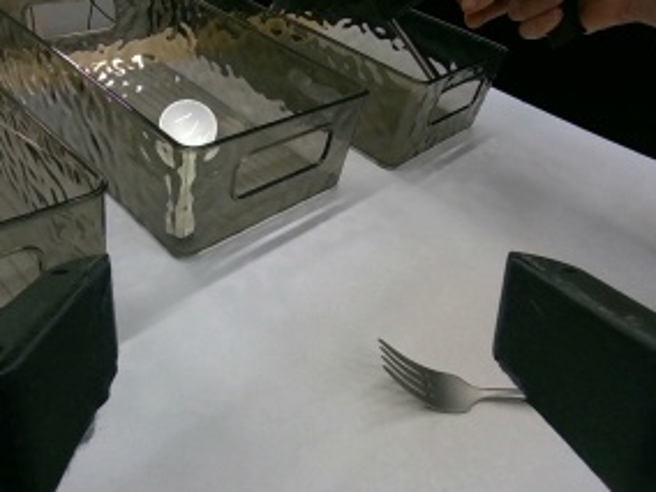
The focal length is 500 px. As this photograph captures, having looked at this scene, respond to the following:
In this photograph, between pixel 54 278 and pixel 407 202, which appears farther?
pixel 407 202

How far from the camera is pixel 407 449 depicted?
235 mm

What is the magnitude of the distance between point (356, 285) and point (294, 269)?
39 mm

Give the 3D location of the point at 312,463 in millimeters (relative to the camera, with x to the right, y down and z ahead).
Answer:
(-7, 94, 218)

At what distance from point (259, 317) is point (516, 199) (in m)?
0.258

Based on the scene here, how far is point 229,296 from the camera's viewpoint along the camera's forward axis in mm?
275

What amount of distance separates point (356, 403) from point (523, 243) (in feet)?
0.659

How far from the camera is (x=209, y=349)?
24.7cm

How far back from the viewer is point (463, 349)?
11.43 inches

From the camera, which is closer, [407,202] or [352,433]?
[352,433]

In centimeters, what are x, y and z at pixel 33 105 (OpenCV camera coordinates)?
(-21.4, -10.3, 34.0)

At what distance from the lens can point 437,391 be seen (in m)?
0.262

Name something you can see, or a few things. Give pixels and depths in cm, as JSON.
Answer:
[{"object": "metal fork", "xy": [440, 384], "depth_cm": 26.5}]

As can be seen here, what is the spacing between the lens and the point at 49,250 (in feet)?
0.646

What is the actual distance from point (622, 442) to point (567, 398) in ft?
0.034

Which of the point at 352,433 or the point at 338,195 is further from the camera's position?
the point at 338,195

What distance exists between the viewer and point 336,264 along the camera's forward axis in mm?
317

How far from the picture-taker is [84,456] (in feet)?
0.634
